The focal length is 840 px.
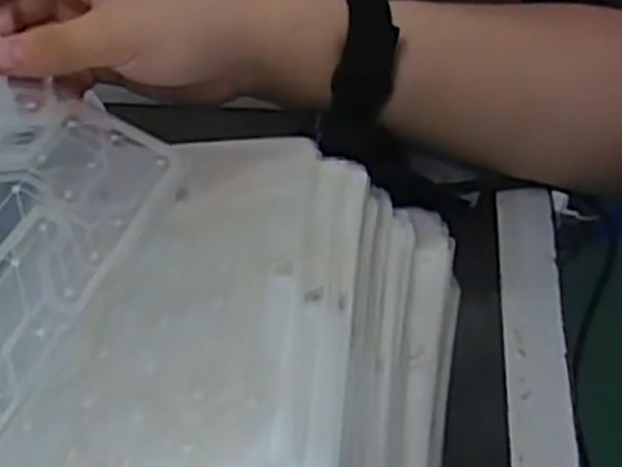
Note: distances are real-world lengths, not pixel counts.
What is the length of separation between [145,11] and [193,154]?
6.8 cm

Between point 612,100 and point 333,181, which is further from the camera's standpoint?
point 612,100

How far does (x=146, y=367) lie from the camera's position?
30.4 centimetres

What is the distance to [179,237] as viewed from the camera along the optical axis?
346 millimetres

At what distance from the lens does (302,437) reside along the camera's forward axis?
28.9cm

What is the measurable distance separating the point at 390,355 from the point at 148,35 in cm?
17.0

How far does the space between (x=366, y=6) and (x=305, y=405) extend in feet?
0.666

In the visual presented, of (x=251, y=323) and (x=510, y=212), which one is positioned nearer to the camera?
(x=251, y=323)

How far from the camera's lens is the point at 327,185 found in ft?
1.204

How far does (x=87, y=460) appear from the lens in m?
0.283

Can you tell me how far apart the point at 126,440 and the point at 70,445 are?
1.9 centimetres

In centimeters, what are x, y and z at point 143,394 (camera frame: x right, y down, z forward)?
(-5.8, 5.5, 29.6)

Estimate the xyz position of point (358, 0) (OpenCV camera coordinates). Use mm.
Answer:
(24, -115, 406)

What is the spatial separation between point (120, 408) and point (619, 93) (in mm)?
281

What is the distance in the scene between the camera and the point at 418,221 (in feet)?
1.326

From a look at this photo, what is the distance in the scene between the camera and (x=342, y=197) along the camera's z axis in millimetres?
364

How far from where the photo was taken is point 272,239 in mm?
342

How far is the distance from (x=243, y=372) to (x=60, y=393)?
6.4 centimetres

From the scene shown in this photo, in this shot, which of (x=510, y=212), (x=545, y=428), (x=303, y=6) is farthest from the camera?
(x=510, y=212)

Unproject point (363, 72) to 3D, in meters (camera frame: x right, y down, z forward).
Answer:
(0.025, -0.077, 0.394)

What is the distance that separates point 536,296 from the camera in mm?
401

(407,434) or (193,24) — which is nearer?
(407,434)

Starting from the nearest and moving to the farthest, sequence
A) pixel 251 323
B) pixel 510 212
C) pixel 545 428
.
pixel 251 323
pixel 545 428
pixel 510 212
